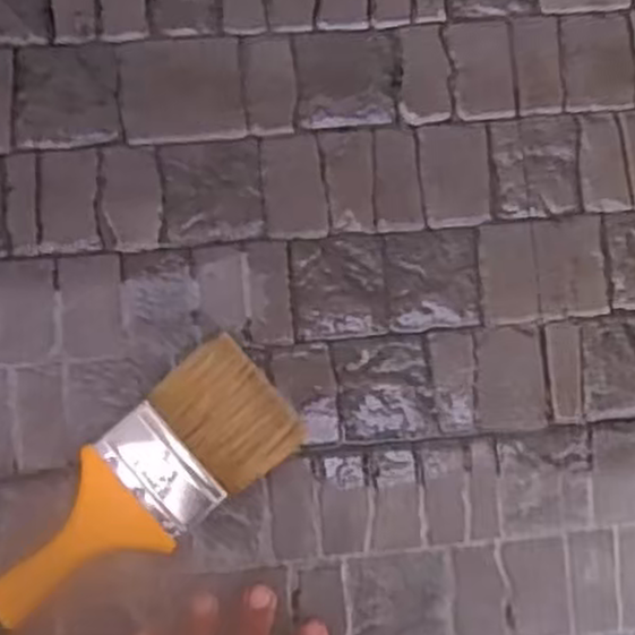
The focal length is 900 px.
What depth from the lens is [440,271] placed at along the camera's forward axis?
53.3 cm

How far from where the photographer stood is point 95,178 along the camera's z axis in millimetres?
517

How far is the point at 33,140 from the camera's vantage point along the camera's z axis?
517 mm

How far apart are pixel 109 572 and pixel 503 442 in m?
0.236

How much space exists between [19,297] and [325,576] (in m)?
0.236

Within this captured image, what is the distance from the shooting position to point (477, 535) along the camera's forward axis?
1.692 feet

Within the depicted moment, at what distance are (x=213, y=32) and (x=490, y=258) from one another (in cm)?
21.2

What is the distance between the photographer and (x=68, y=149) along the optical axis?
51.7cm

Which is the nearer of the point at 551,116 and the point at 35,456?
the point at 35,456

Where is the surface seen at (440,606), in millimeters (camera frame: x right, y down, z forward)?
(71, 166, 510)

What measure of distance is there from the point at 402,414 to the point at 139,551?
0.549 ft

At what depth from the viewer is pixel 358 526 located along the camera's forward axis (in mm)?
510

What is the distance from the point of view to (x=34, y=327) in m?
0.503

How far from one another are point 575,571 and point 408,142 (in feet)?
0.885

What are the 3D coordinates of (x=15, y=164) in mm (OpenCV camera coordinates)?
(-174, -88, 514)

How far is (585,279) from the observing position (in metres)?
0.540

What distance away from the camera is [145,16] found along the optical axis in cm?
53.2

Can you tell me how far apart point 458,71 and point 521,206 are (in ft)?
0.293

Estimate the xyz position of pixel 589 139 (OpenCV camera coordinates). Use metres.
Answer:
(0.163, -0.106, 0.549)

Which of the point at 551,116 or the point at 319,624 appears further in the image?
the point at 551,116
